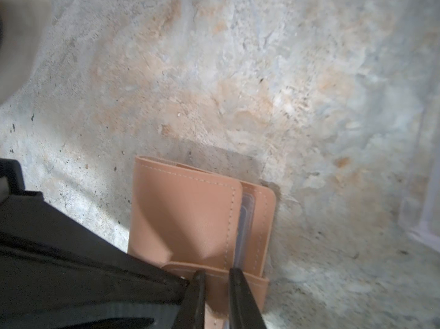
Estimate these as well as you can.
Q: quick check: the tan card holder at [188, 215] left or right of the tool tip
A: left
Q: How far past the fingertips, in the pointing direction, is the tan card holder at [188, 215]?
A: 3.1 cm
